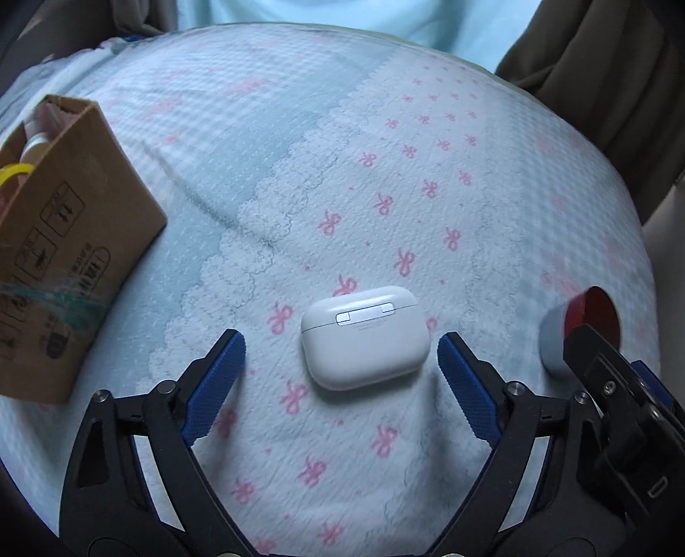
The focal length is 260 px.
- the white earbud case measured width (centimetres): 5.6
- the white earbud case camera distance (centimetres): 10.7
